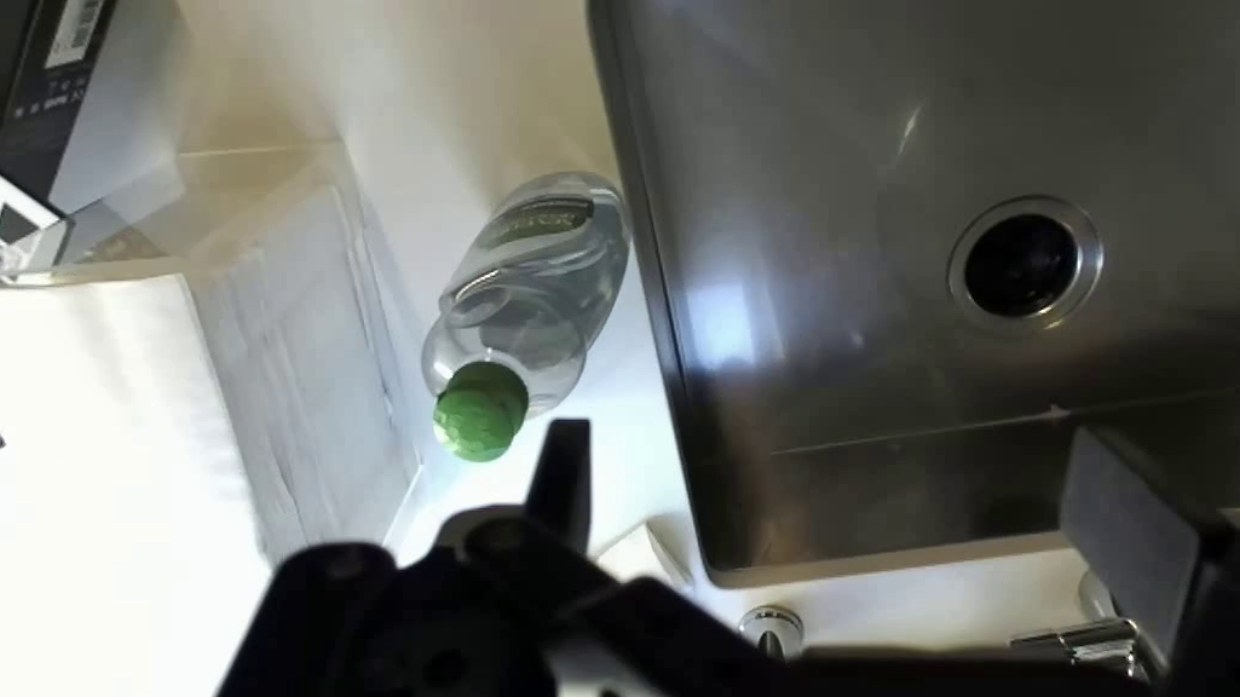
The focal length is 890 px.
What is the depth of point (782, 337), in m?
0.725
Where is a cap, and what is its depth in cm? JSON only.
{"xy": [479, 408], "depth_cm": 30.5}
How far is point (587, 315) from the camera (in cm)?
36.9
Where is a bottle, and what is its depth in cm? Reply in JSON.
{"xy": [528, 299], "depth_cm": 34.9}
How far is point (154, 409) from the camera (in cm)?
35.8
